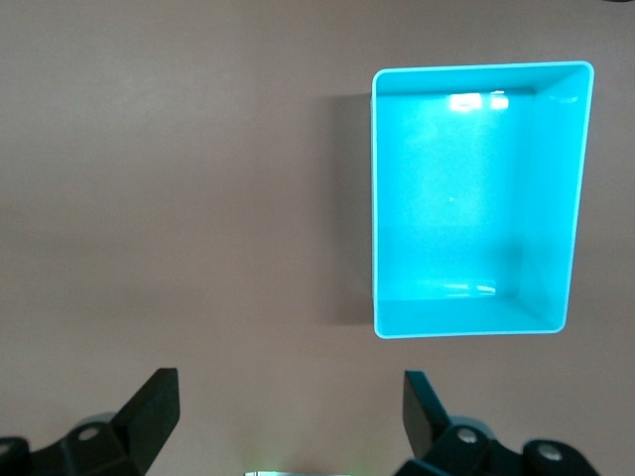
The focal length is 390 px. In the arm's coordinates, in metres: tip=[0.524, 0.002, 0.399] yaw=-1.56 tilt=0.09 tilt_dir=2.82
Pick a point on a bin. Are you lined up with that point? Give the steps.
Bin: pixel (466, 327)
Where the gripper would land: (317, 226)
Error right in the picture ≈ 0.193 m
Error up in the picture ≈ -0.119 m
Picture right, in the arm's axes = (cos(yaw), sin(yaw)) = (cos(-1.56), sin(-1.56)) = (0.011, -1.000)
Picture up, in the arm's axes = (-sin(yaw), cos(yaw)) = (1.000, 0.011)
Move = error right × picture right + error up × picture up = 0.193 × (0.011, -1.000) + (-0.119) × (1.000, 0.011) = (-0.117, -0.194) m
Goal = tip + move = (0.524, 0.002) + (-0.117, -0.194) = (0.407, -0.192) m
Length of the move = √((-0.117)² + (-0.194)²) = 0.227 m
Lined up (within 0.02 m)? 0.227 ≥ 0.02, so no
